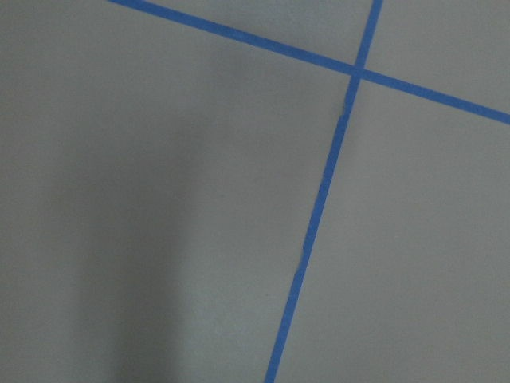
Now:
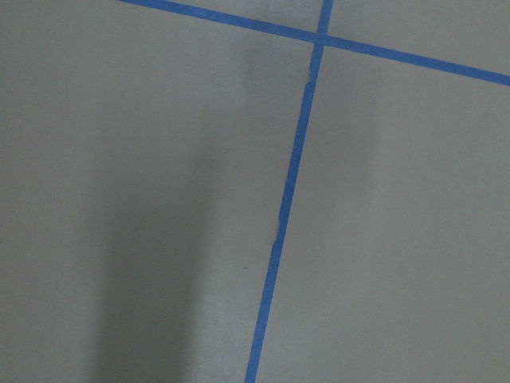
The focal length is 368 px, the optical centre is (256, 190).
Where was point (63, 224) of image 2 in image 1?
[86, 242]
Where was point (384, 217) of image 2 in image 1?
[404, 252]
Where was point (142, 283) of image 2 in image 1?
[163, 305]
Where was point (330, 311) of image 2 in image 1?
[345, 340]
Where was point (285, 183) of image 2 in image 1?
[312, 213]
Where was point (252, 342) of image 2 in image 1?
[268, 366]
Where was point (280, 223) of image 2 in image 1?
[303, 253]
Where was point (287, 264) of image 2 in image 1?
[307, 293]
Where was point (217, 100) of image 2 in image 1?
[251, 126]
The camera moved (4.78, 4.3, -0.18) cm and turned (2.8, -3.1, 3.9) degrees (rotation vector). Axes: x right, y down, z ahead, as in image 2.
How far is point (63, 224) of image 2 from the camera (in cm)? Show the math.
In image 1: (86, 242)
Lens distortion: small
Corrected for the turn = (86, 242) rotated by (-2.8, 3.1, -3.9) degrees = (113, 270)
Parallax in x = 113 − 63 = 50 px
Pixels from centre = 113 − 256 = -143 px
Depth = (focal length × move right − pixels from centre × move ahead) / parallax = (368 × 4.78 − (-143) × (-0.18)) / 50 = (1759.04 − 25.74) / 50 = 1733.3 / 50 = 34.7 cm
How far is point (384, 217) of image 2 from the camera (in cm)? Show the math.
In image 1: (404, 252)
Lens distortion: small
Corrected for the turn = (404, 252) rotated by (-2.8, 3.1, -3.9) degrees = (434, 261)
Parallax in x = 434 − 384 = 50 px
Pixels from centre = 434 − 256 = 178 px
Depth = (focal length × move right − pixels from centre × move ahead) / parallax = (368 × 4.78 − 178 × (-0.18)) / 50 = (1759.04 − (-32.04)) / 50 = 1791.08 / 50 = 35.8 cm
